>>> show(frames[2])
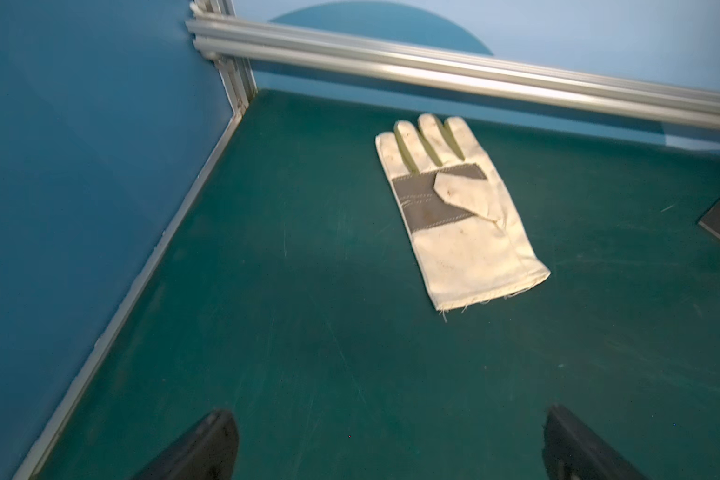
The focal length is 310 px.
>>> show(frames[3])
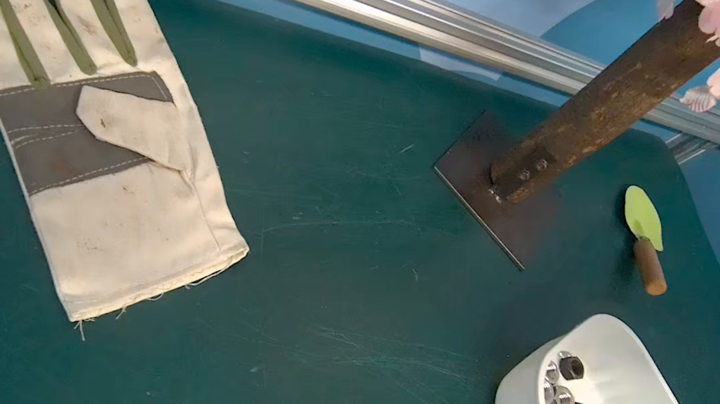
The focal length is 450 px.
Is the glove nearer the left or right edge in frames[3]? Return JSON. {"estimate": "left"}
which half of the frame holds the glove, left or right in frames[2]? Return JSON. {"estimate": "right"}
